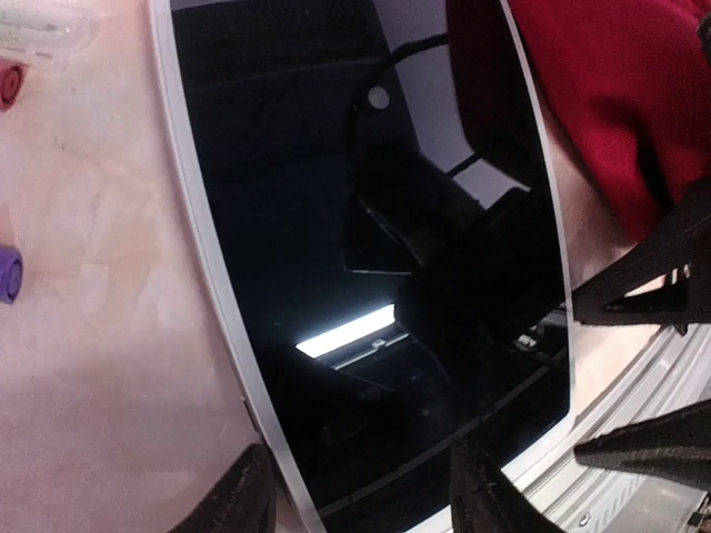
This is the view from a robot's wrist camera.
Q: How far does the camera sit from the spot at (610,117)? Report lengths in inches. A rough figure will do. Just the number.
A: 5
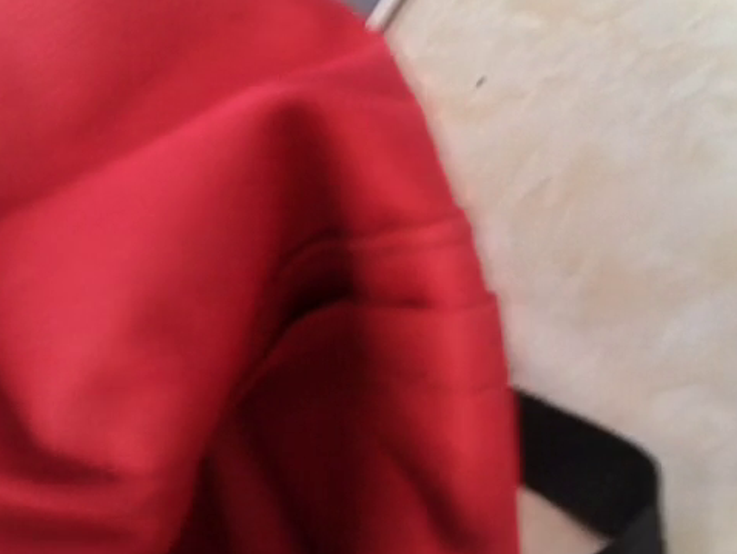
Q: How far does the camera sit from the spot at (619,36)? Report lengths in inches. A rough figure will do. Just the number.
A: 10
